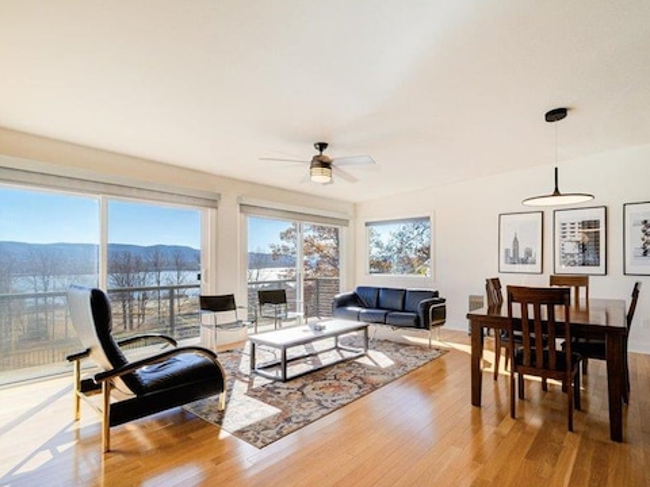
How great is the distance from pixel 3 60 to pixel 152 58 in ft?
3.07

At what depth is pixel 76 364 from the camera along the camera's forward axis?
110 inches

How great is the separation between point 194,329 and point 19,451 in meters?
2.55

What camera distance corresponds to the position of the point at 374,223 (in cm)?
702

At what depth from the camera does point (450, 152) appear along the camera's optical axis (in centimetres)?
426

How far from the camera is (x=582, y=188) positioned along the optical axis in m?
4.46

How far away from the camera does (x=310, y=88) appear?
9.11 ft

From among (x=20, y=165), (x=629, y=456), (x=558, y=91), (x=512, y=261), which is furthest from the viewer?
(x=512, y=261)

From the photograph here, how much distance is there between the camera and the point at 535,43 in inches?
84.4

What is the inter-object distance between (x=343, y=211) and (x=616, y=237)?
179 inches

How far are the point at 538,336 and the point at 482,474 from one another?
3.56 feet

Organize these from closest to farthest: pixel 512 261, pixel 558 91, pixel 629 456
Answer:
pixel 629 456 → pixel 558 91 → pixel 512 261

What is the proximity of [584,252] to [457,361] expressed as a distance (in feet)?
8.04

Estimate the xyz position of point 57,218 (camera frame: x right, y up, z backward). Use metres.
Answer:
(-2.77, 0.25, -4.04)

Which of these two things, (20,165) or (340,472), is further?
(20,165)

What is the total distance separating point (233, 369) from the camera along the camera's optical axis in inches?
154

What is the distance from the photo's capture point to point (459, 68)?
2440mm

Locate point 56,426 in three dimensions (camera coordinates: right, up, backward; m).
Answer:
(-1.97, -1.37, -2.79)

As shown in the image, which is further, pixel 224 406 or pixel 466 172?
pixel 466 172

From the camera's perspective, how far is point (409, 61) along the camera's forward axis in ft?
7.81

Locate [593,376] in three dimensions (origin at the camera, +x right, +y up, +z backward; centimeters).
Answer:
(280, -139, -321)

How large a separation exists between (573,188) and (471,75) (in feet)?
10.6

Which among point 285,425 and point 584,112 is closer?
point 285,425
